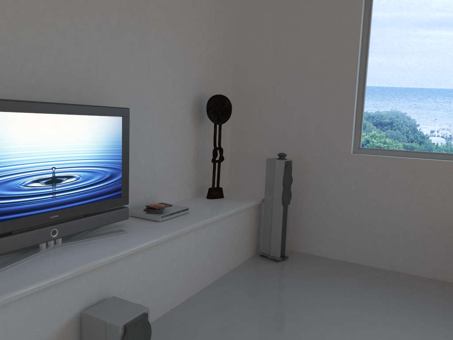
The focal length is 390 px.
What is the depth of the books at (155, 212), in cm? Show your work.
Edges: (146, 212), (163, 211)
Physical size: about 14.8 cm
Apparent size = sqrt((163 - 146)^2 + (212 - 211)^2) = 17 px
Depth = focal length * physical size / apparent size = 390 * 14.8 / 17 = 339.5 cm
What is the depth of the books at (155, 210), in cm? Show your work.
Edges: (143, 209), (163, 210)
Physical size: about 17.2 cm
Apparent size = sqrt((163 - 143)^2 + (210 - 209)^2) = 20 px
Depth = focal length * physical size / apparent size = 390 * 17.2 / 20 = 335.4 cm
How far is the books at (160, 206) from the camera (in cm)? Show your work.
Edges: (146, 208), (171, 204)
Physical size: about 21.9 cm
Apparent size = sqrt((171 - 146)^2 + (208 - 204)^2) = 25 px
Depth = focal length * physical size / apparent size = 390 * 21.9 / 25 = 341.6 cm
